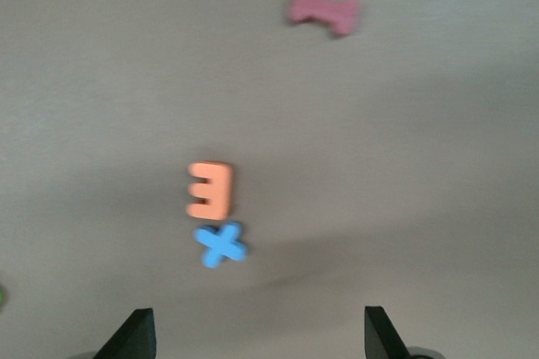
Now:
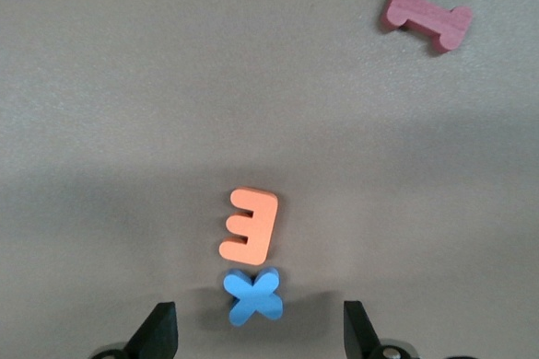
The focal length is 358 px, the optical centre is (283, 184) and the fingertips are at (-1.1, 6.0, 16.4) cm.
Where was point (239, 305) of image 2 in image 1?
[210, 252]
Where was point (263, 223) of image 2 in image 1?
[220, 187]
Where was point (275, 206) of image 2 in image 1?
[230, 174]
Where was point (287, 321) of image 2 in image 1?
[255, 263]
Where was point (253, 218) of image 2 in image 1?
[212, 184]
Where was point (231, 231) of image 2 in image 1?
[194, 195]
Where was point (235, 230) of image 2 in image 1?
[197, 195]
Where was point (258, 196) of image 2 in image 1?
[213, 167]
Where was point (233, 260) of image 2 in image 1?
[199, 217]
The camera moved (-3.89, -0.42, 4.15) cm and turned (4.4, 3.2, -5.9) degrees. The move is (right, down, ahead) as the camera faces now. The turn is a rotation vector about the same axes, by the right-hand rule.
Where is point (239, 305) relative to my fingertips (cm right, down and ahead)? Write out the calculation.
In image 1: (210, 252)
Lens distortion: small
Without the rotation = (210, 252) rotated by (-4.4, -3.2, 5.9) degrees = (179, 273)
Parallax in x = 179 - 239 = -60 px
Pixels from centre = 179 - 283 = -104 px
Depth = (focal length × move right - pixels from centre × move ahead) / parallax = (358 × (-3.89) - (-104) × 4.15) / (-60) = (-1392.62 - (-431.6)) / (-60) = -961.02 / (-60) = 16.0 cm
Right of the camera = (x - centre x) × depth / focal length = (239 - 283) × 16.0 / 358 = -2.0 cm
Down from the camera = (y - centre y) × depth / focal length = (305 - 184) × 16.0 / 358 = 5.4 cm
From the fingertips = (right, down, depth) - fingertips = (-2.0, 5.4, 16.0) - (-1.1, 6.0, 16.4) = (-0.9, -0.6, -0.4) cm
Would the fingertips close on that exact spot? yes
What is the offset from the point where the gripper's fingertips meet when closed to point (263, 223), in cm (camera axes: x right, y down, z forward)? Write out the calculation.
In image 1: (220, 187)
Lens distortion: small
Without the rotation = (220, 187) rotated by (-4.4, -3.2, 5.9) degrees = (198, 207)
Parallax in x = 198 - 263 = -65 px
Pixels from centre = 198 - 283 = -85 px
Depth = (focal length × move right - pixels from centre × move ahead) / parallax = (358 × (-3.89) - (-85) × 4.15) / (-65) = (-1392.62 - (-352.75)) / (-65) = -1039.87 / (-65) = 16.0 cm
Right of the camera = (x - centre x) × depth / focal length = (263 - 283) × 16.0 / 358 = -0.9 cm
Down from the camera = (y - centre y) × depth / focal length = (223 - 184) × 16.0 / 358 = 1.7 cm
From the fingertips = (right, down, depth) - fingertips = (-0.9, 1.7, 16.0) - (-1.1, 6.0, 16.4) = (0.2, -4.3, -0.4) cm
Would the fingertips close on that exact spot? no
